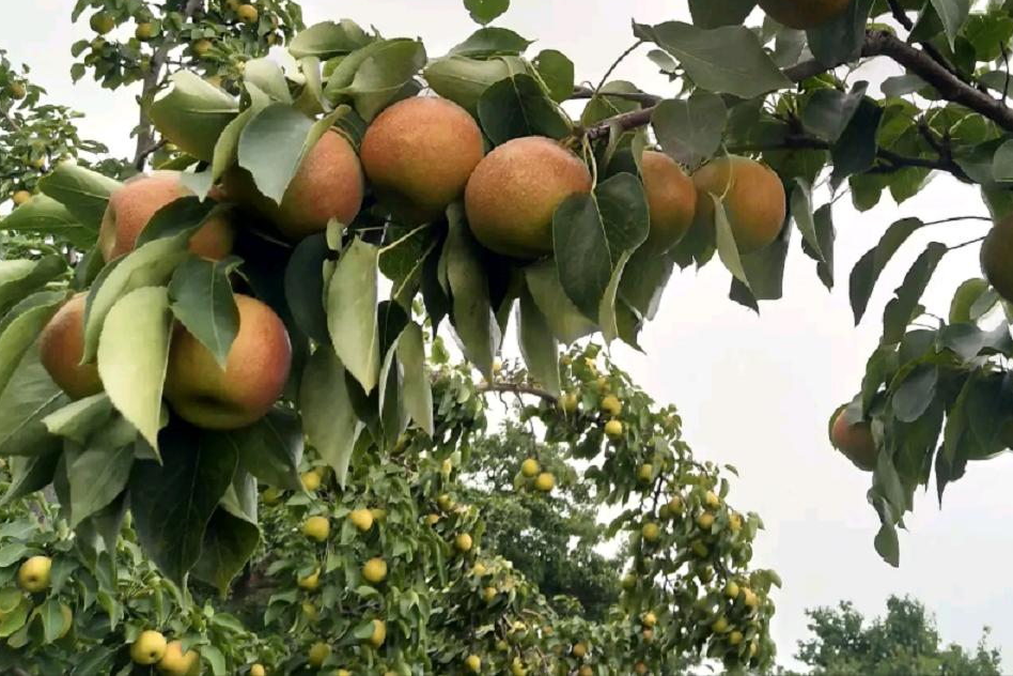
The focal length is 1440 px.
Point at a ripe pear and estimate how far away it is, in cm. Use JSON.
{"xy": [308, 189], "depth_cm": 79.4}
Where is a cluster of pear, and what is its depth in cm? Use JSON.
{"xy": [409, 195], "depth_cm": 83.5}
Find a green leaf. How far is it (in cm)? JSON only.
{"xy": [137, 357], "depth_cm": 70.2}
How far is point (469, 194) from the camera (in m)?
0.828
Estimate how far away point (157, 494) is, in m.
0.766
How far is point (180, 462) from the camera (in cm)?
77.8
